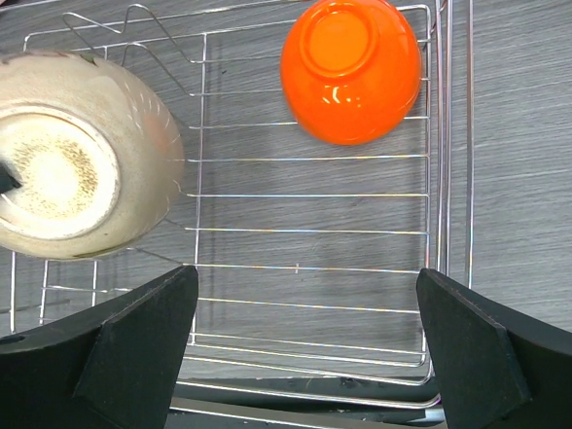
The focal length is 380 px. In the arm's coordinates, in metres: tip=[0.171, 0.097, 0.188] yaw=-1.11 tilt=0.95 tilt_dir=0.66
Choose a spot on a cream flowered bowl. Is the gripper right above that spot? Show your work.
Cream flowered bowl: at (91, 150)
Spot straight below the gripper: (365, 265)
Error right in the image ≈ -0.096 m
Error up in the image ≈ 0.054 m
Image right, in the arm's axes = (cos(yaw), sin(yaw)) = (cos(-1.11), sin(-1.11)) = (0.445, -0.896)
Image up, in the arm's axes = (-sin(yaw), cos(yaw)) = (0.896, 0.445)
Move = error right · image right + error up · image up = -0.096 · (0.445, -0.896) + 0.054 · (0.896, 0.445) = (0.006, 0.110) m
Goal = tip + move = (0.171, 0.097) + (0.006, 0.110) = (0.177, 0.207) m
Length of the move = √(0.006² + 0.110²) = 0.110 m
Lined up (within 0.02 m)? 0.110 ≥ 0.02, so no
